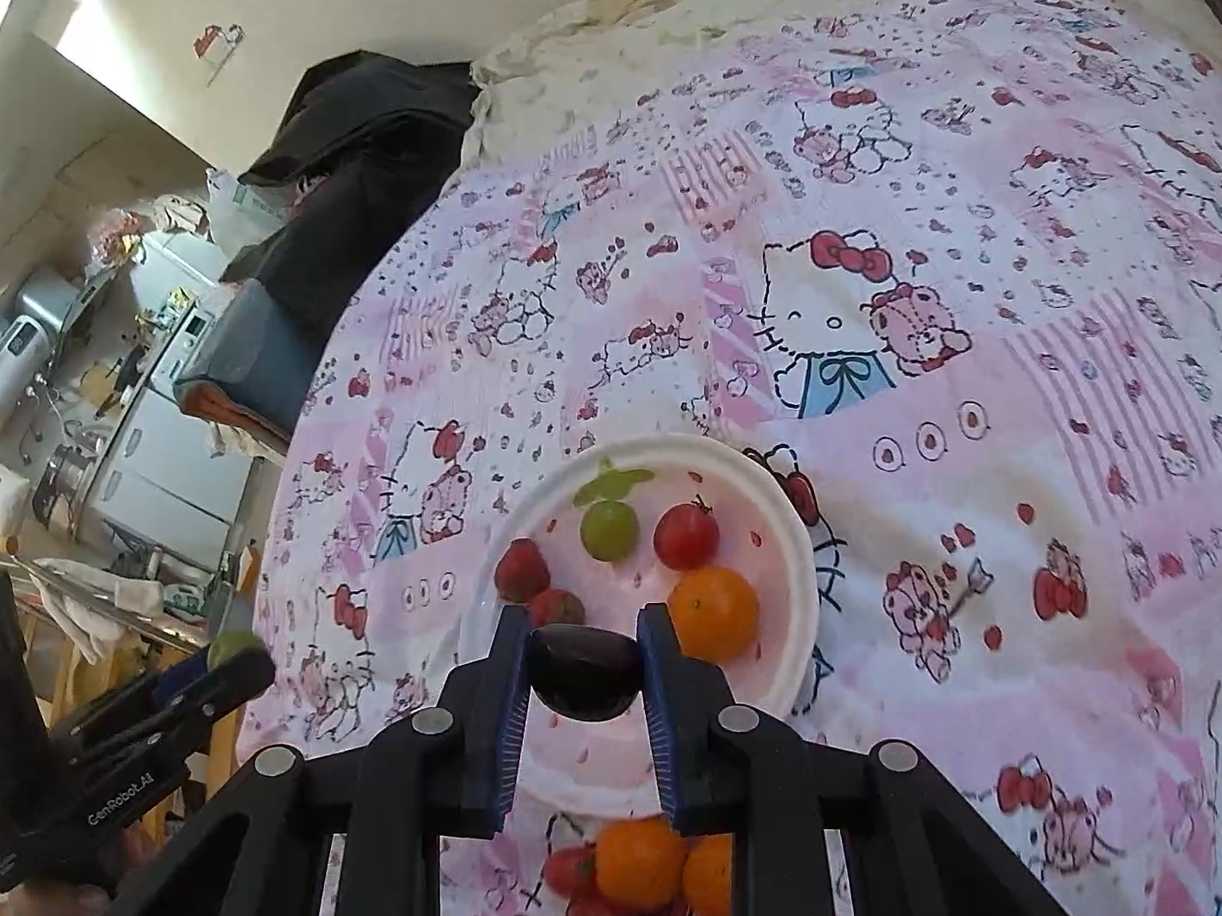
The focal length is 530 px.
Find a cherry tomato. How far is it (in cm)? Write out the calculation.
Location: (684, 537)
Edges: (653, 544), (718, 528)
Size in pixels = √((718 − 653)² + (544 − 528)²) = 67 px
Real size ≈ 3.3 cm
Depth = focal length × real size / size in pixels = 530 × 3.3 / 67 = 26.1 cm
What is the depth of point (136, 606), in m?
1.05
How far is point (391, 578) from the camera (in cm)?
37.1
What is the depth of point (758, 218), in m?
0.33
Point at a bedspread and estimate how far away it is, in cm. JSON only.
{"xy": [961, 249], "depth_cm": 21.7}
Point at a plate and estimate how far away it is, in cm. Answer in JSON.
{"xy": [574, 765], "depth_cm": 23.9}
